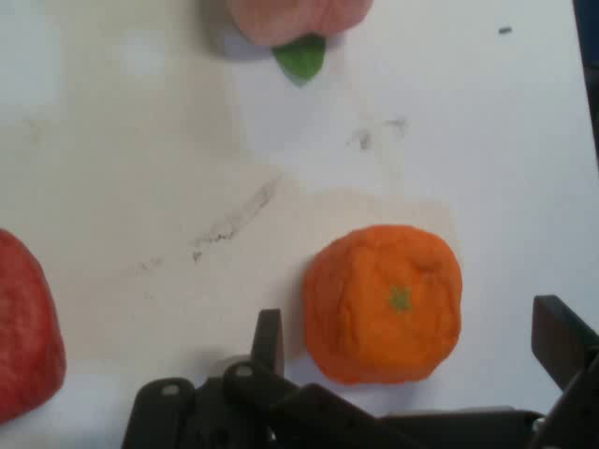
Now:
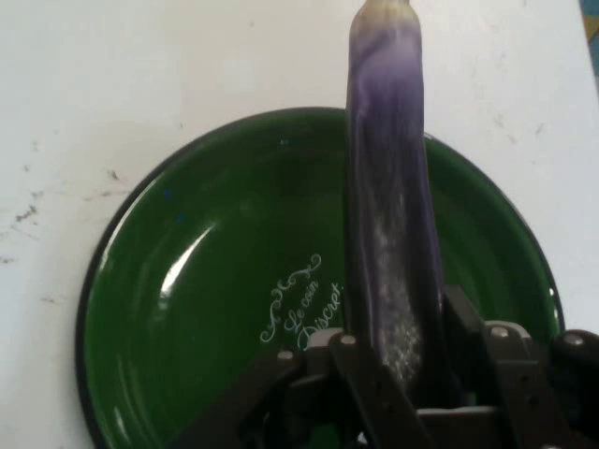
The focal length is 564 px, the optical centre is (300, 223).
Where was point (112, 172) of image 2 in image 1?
out of view
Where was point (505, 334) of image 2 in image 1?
on the gripper
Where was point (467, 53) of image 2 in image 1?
out of view
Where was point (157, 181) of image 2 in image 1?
out of view
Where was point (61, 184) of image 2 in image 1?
out of view
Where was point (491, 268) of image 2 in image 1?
out of view
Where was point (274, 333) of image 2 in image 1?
out of view
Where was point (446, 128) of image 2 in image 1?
out of view
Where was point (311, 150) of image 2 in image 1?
out of view
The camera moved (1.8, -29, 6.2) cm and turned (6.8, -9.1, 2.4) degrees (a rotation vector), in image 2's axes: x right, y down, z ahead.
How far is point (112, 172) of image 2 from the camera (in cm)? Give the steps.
In image 1: out of view, so can't triangulate
Depth ≈ 31.7 cm
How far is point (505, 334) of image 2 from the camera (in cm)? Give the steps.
In image 1: it moves with the camera, so can't triangulate
Depth ≈ 13.6 cm
